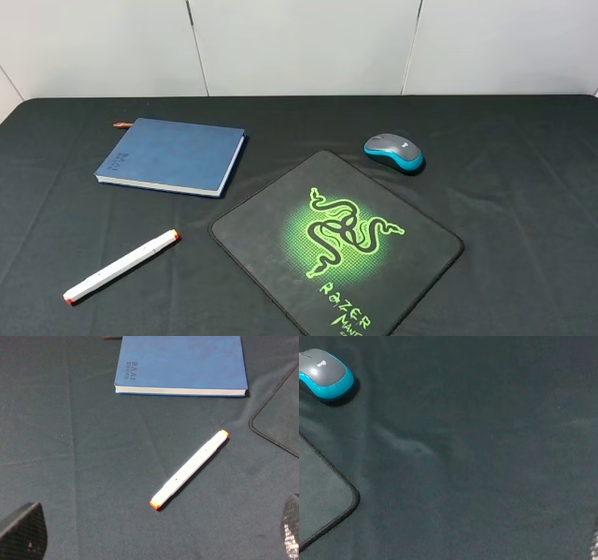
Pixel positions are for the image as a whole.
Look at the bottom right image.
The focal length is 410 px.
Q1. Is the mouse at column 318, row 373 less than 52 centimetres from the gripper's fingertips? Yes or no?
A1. yes

